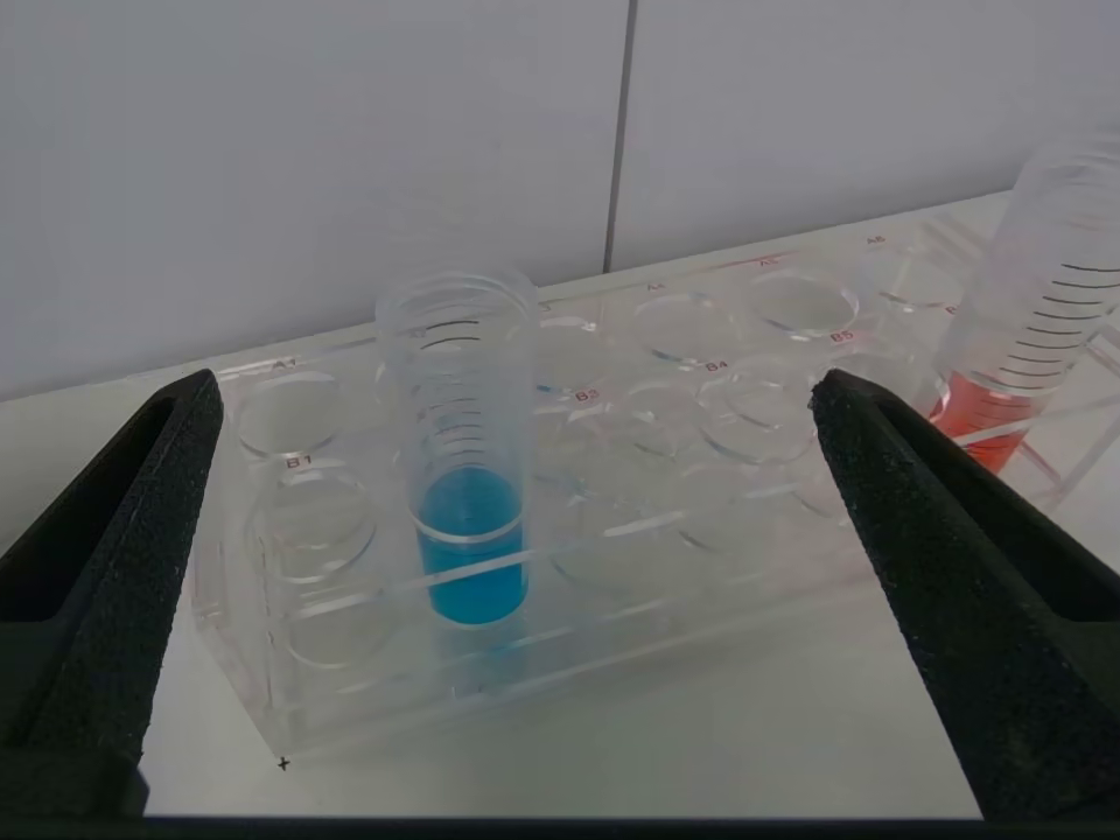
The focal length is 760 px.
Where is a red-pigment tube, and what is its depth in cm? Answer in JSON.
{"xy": [1036, 291], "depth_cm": 17.0}
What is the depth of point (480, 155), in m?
0.30
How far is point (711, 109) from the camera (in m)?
0.32
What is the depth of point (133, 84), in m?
0.25
